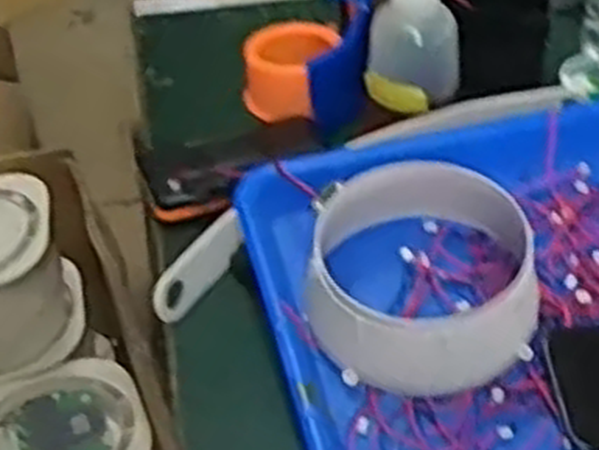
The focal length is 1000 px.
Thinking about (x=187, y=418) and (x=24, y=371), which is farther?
(x=24, y=371)

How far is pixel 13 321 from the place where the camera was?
0.790 m

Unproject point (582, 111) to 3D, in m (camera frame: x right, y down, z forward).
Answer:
(0.178, -0.071, 0.629)

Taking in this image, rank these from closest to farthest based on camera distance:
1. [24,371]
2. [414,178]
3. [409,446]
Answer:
1. [409,446]
2. [414,178]
3. [24,371]

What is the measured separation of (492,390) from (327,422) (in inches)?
3.61

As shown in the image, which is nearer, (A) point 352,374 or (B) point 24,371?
(A) point 352,374

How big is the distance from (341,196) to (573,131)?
0.172 m

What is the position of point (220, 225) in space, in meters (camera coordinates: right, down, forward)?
(-0.048, 0.000, 0.605)

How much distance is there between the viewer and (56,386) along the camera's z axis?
77.9 centimetres

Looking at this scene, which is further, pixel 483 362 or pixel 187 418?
pixel 187 418

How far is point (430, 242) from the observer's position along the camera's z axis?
1.896 feet

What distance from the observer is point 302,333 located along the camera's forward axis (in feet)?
1.768

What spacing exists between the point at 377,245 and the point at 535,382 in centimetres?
12.2

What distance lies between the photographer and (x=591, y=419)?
22.20 inches

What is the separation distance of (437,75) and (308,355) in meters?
0.230

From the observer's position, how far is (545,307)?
1.785ft

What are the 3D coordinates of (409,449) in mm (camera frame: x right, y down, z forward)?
(57, 115, 503)

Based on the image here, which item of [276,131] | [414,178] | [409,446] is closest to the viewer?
[409,446]

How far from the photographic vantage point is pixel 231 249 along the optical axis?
617 millimetres

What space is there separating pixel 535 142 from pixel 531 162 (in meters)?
0.014

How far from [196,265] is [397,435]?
16.6 centimetres

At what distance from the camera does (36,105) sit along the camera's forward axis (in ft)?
4.791

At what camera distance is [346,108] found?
711 millimetres
